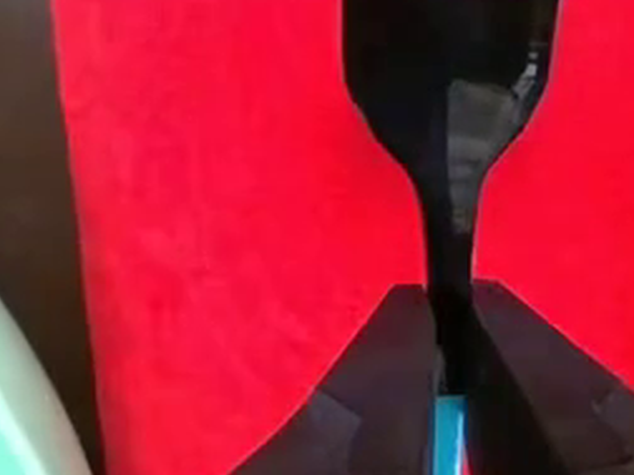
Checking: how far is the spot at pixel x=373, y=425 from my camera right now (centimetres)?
6.7 cm
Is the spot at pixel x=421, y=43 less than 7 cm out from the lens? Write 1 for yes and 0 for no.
0
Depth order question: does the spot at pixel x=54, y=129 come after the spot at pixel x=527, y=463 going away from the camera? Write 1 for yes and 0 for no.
1
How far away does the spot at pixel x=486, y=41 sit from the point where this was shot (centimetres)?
9.1 cm
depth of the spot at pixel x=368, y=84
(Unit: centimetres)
9.5 cm
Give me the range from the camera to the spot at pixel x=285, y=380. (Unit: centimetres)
13.9 cm
